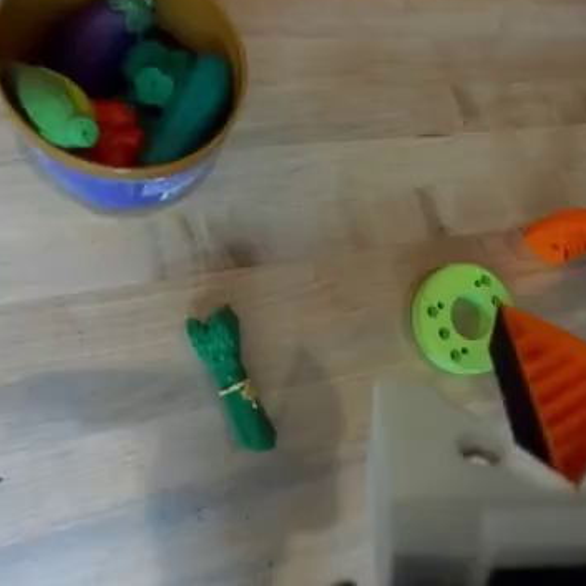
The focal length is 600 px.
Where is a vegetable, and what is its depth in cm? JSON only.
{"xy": [233, 382], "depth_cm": 40.6}
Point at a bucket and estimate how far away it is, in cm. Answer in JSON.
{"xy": [125, 186], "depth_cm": 35.1}
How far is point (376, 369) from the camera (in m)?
0.465
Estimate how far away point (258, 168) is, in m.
0.461
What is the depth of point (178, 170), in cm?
34.7
